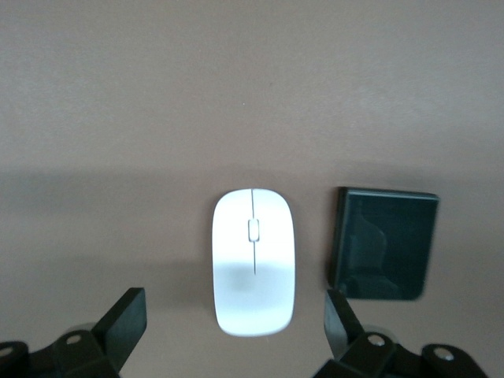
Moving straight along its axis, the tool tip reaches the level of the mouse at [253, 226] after 1.5 in.
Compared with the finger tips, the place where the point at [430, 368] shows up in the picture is lower.
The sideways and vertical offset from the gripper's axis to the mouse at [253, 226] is 0.4 in right and 1.5 in up.
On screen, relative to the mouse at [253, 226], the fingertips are lower.
